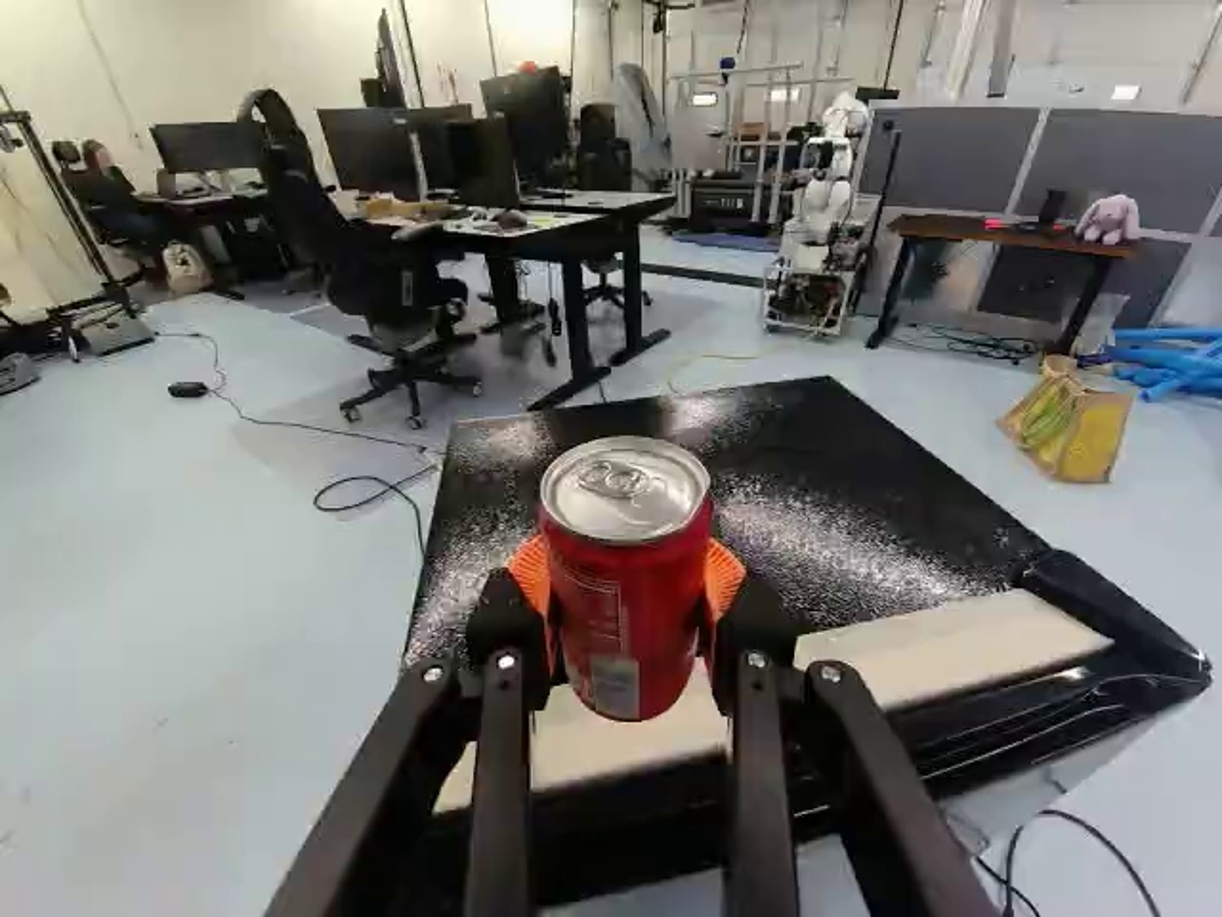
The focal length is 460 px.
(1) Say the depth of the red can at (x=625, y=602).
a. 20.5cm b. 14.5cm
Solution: b
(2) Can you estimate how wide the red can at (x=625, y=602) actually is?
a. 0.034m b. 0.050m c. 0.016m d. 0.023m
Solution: b
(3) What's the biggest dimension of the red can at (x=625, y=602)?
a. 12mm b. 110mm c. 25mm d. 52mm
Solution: b
